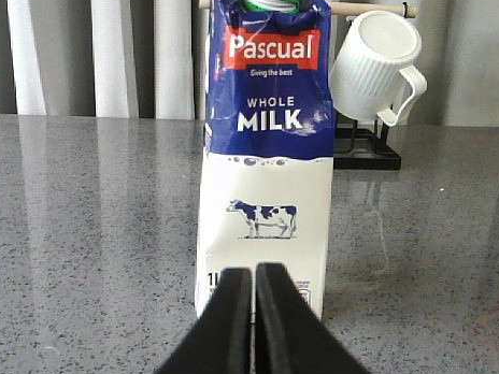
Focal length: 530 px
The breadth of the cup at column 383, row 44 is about 9.8 cm.
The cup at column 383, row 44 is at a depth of 53.3 cm.
